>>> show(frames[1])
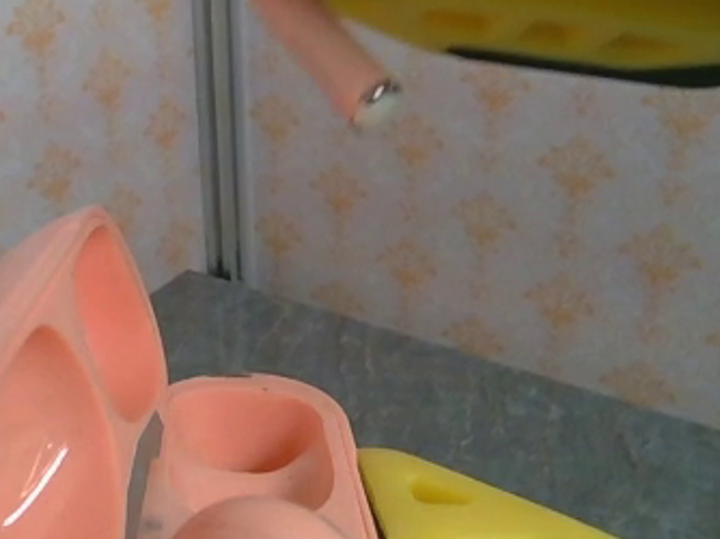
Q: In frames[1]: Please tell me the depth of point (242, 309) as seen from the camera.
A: 0.800 metres
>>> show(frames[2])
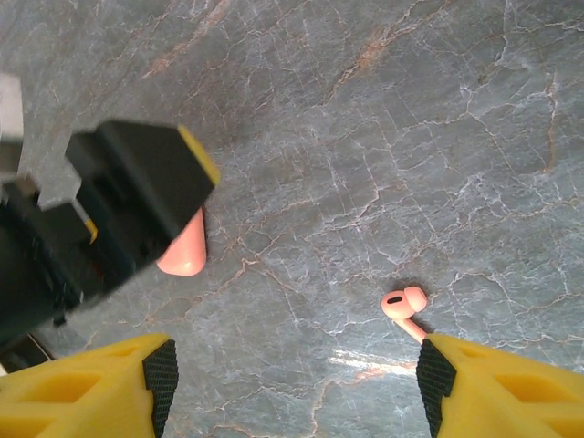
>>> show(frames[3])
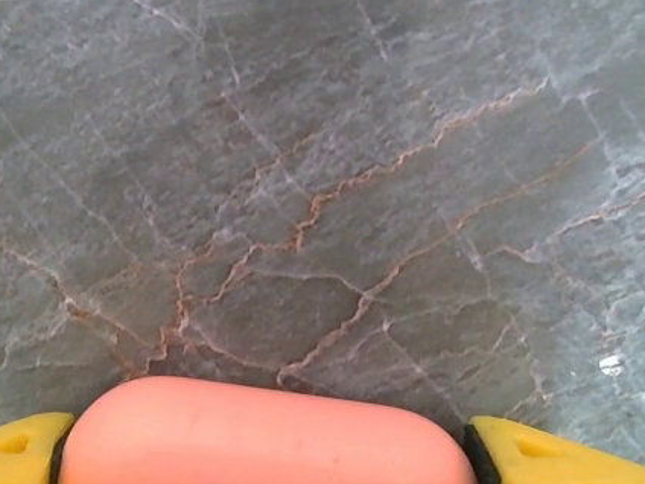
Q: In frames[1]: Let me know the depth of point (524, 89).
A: 0.693 metres
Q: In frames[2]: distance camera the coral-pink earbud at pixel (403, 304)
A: 0.182 metres
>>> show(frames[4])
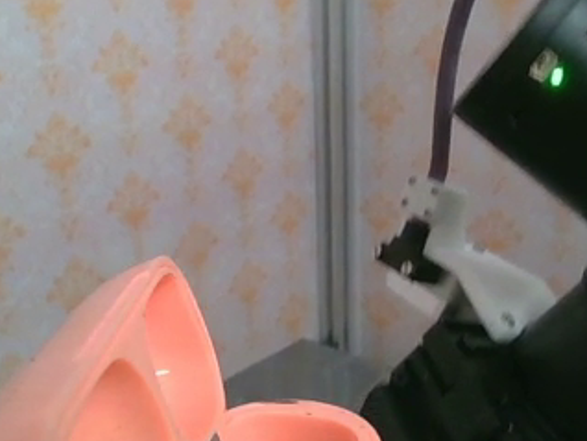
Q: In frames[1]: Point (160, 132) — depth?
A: 0.774 metres
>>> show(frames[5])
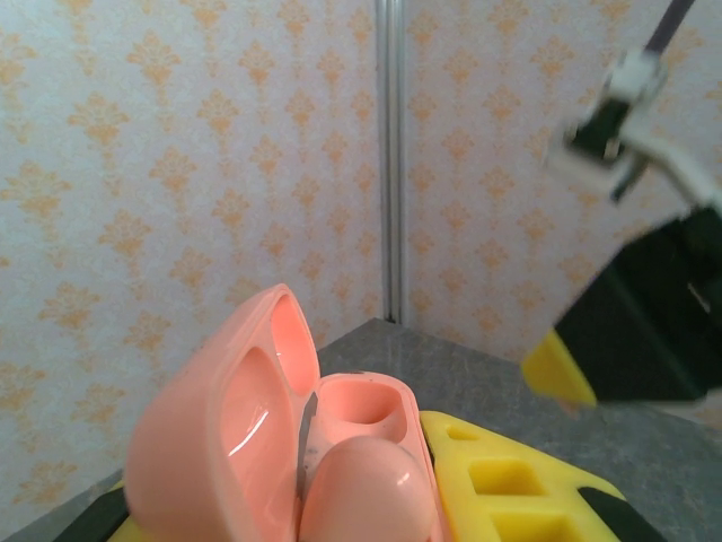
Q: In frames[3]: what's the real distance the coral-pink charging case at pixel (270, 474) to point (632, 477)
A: 0.044 metres
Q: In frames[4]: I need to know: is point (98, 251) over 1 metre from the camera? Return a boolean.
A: False
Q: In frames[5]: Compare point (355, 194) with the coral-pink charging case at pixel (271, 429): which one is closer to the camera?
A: The coral-pink charging case at pixel (271, 429)
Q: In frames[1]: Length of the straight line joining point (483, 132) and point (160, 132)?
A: 0.294 metres
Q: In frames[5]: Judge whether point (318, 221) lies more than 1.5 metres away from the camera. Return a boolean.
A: False
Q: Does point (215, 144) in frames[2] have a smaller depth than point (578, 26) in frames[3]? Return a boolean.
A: False
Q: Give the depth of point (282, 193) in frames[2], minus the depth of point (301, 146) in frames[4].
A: -0.610 metres
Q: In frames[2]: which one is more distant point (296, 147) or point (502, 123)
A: Point (296, 147)
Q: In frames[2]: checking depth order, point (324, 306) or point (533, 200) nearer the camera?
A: Point (533, 200)
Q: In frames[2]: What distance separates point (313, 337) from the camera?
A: 0.226 metres
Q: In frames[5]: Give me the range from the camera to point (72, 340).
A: 0.478 metres
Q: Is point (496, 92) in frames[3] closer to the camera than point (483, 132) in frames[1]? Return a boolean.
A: True
